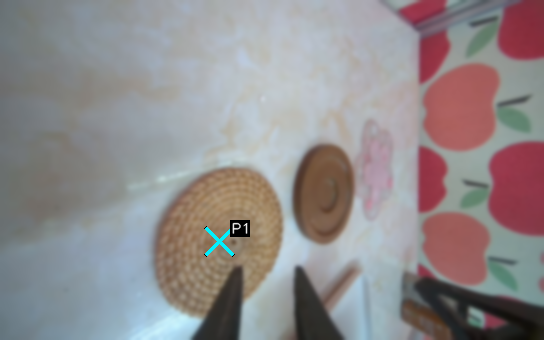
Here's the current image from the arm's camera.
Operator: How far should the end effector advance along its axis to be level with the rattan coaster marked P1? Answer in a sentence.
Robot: Only counting the approach direction, the rattan coaster marked P1 is forward of the fingertip plane by 4.4 centimetres.
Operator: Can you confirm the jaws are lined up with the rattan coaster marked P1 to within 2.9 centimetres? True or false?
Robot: False
